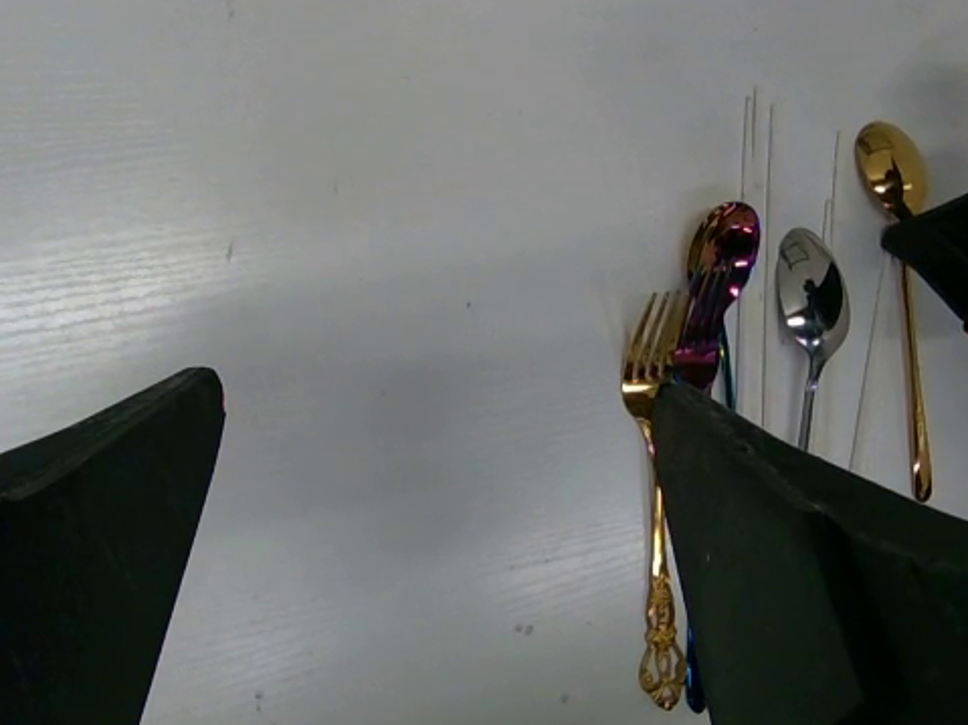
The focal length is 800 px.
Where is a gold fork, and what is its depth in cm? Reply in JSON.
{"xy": [651, 354], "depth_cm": 37.8}
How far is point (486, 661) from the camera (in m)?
0.354
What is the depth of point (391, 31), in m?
0.345
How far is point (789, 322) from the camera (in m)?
0.404
